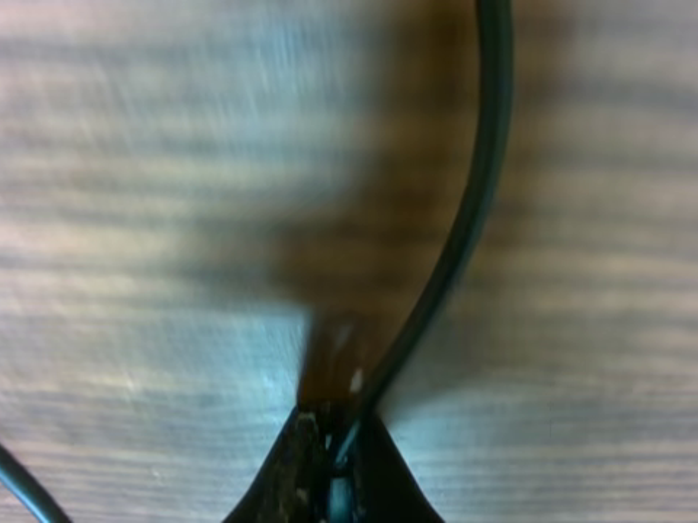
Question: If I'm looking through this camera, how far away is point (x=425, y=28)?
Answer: 2.5 in

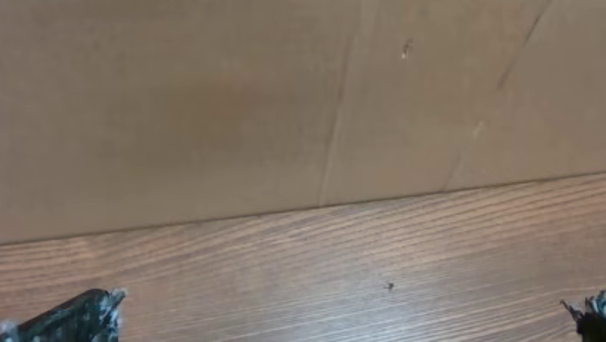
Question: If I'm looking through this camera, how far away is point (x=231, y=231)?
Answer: 20.2 in

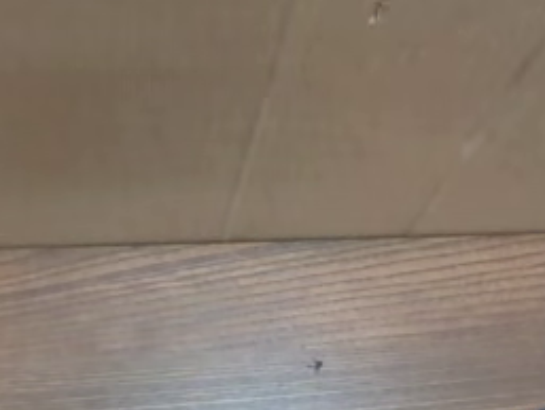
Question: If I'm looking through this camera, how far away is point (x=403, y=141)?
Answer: 17.5 in

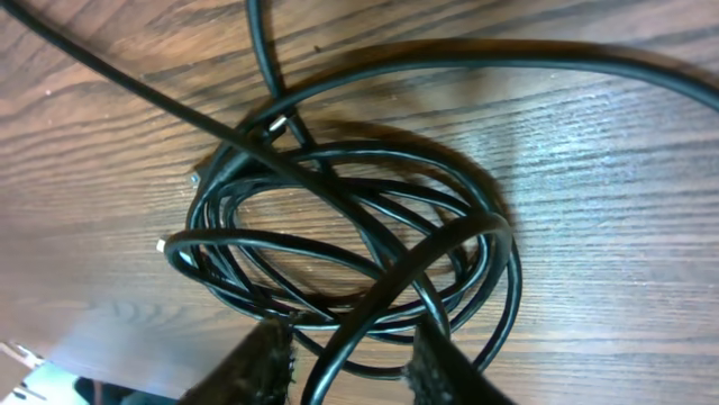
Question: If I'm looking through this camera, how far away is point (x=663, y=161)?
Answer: 3.8 in

